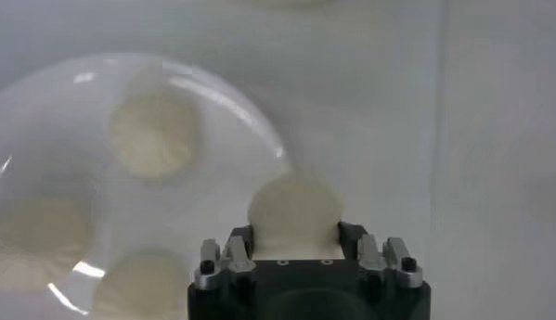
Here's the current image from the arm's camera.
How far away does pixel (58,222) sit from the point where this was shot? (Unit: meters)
0.274 m
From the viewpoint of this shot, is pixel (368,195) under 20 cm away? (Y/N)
N
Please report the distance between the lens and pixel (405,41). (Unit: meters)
0.390 m
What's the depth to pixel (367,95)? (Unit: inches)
14.7 in
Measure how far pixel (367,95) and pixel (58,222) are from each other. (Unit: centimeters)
34.8 cm
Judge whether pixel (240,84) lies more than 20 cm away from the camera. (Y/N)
Y
